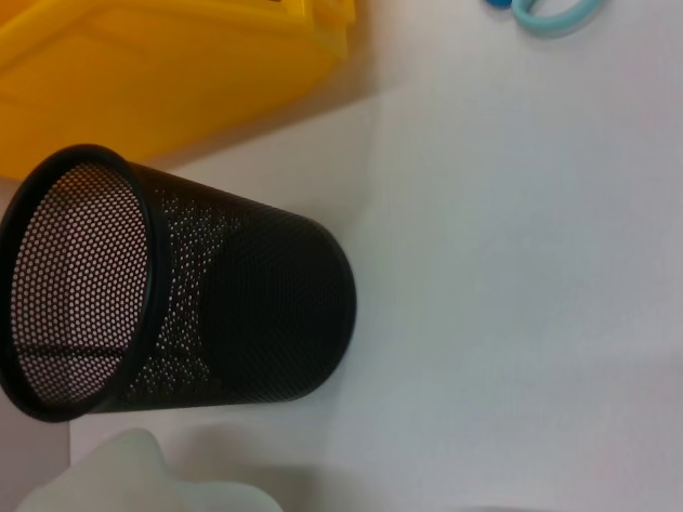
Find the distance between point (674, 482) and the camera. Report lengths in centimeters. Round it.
19
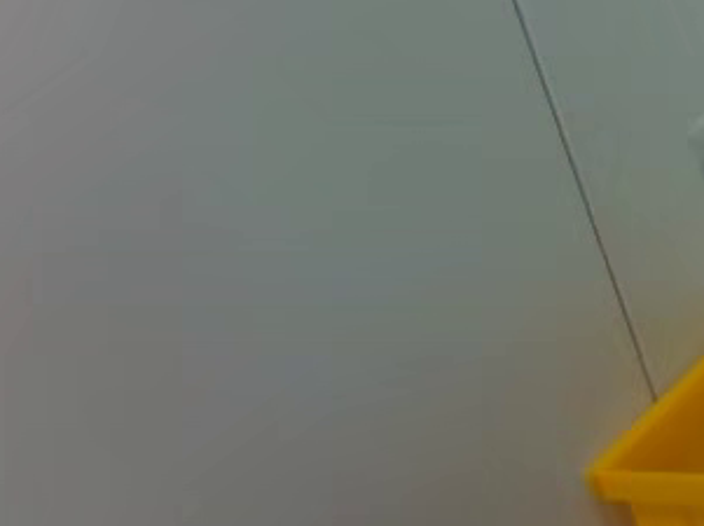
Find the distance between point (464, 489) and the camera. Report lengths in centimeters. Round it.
44
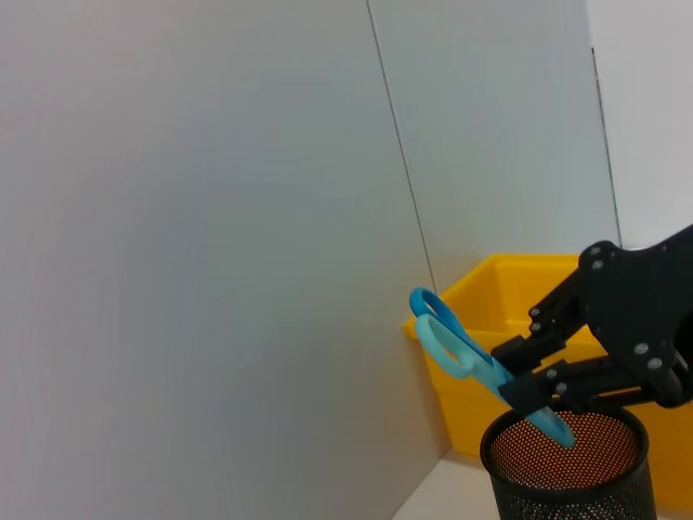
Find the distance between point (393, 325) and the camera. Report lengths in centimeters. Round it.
48
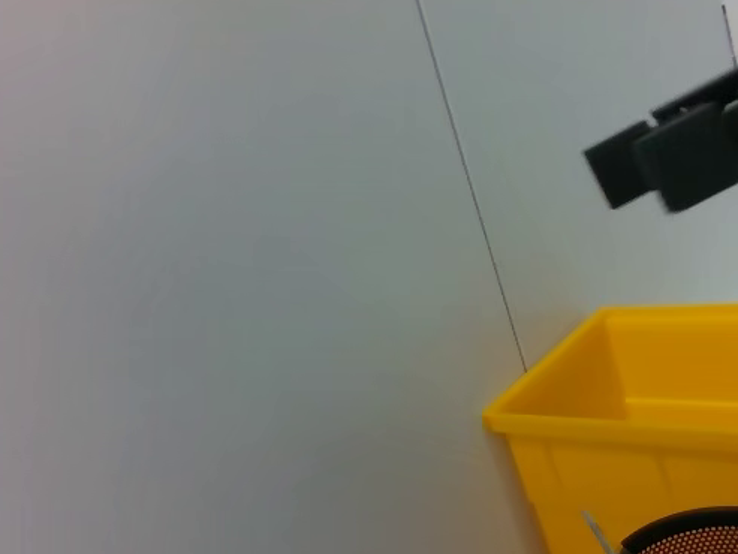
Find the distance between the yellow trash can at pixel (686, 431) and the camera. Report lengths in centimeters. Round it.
40
